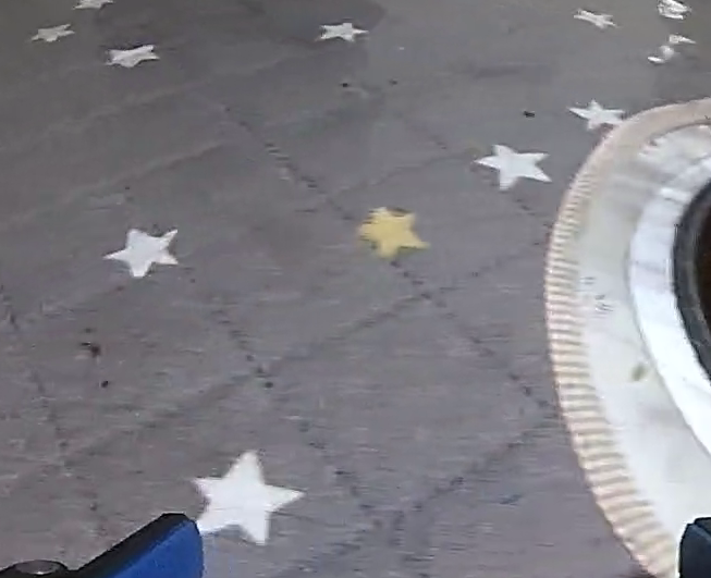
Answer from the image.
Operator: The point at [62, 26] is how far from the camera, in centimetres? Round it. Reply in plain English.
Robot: The distance between the lens and the point at [62, 26] is 39 centimeters.
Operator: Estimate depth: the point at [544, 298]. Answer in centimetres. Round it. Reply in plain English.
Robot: The image puts the point at [544, 298] at a depth of 22 centimeters.
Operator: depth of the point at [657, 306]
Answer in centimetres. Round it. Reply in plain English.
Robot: The camera is separated from the point at [657, 306] by 23 centimeters.
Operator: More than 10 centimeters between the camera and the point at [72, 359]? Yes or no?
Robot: yes
